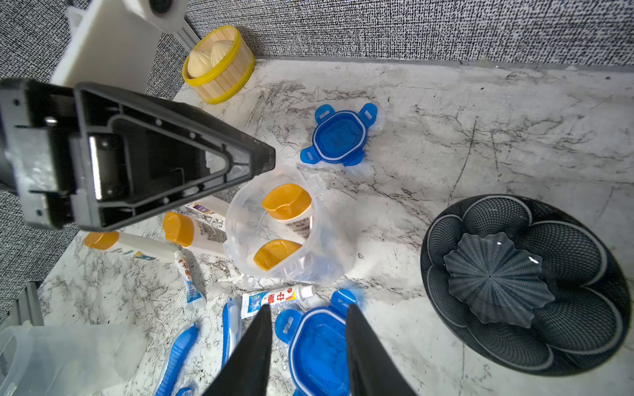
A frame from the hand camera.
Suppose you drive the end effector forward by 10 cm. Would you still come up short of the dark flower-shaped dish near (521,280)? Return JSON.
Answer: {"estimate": false}
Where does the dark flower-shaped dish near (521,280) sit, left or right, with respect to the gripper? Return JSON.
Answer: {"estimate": "right"}
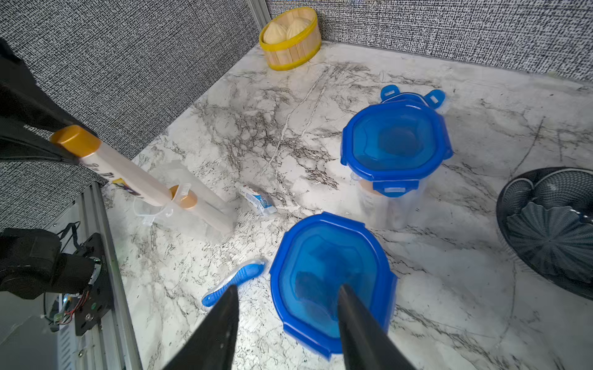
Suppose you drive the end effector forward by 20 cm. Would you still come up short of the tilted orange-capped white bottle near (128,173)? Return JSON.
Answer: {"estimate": false}
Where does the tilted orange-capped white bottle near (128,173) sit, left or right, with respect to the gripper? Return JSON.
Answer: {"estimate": "left"}
